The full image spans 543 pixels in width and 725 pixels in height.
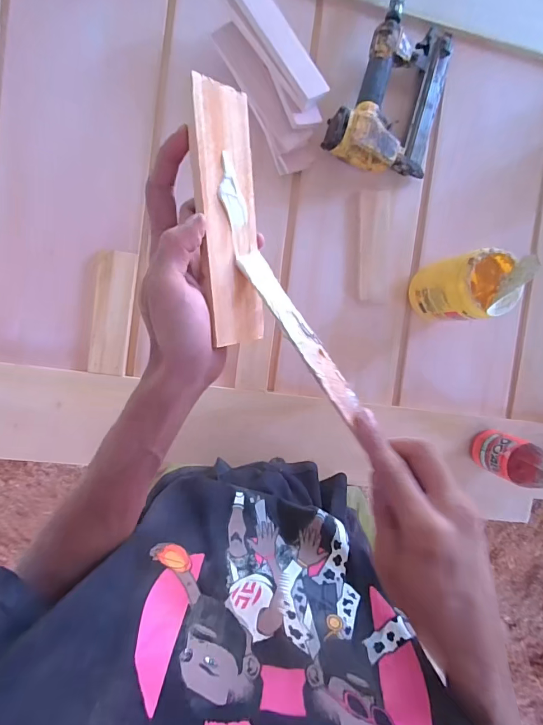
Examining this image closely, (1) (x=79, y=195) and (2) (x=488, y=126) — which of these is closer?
(1) (x=79, y=195)

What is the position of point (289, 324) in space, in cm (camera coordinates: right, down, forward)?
(1.4, -2.8, 28.6)

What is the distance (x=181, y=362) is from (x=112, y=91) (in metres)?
0.53

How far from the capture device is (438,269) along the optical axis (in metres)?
0.55

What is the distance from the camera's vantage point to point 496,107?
0.65 m

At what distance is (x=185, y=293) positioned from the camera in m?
0.25

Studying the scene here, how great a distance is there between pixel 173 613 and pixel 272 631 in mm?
81

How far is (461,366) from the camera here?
66.0 centimetres

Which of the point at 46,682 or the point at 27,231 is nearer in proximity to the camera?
the point at 46,682

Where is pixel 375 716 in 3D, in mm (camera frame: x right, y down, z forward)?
(74, 249, 270)

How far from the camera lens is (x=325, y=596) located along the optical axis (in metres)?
0.36

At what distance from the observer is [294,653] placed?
29.3 centimetres

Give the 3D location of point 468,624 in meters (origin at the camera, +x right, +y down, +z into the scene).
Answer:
(0.128, 0.170, 0.249)

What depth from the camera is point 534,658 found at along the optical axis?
170.6 cm

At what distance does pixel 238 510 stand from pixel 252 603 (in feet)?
0.32

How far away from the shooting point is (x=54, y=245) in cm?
55.7

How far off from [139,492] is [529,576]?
2053 millimetres

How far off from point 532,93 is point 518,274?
42.9 cm

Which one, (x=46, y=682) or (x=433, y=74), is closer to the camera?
(x=46, y=682)

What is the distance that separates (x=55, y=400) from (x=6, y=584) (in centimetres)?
33.4

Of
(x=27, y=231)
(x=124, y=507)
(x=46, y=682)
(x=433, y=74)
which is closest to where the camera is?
(x=46, y=682)

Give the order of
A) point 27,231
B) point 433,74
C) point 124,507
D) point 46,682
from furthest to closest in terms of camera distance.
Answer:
point 433,74 → point 27,231 → point 124,507 → point 46,682

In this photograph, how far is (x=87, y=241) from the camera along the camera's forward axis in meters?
0.58
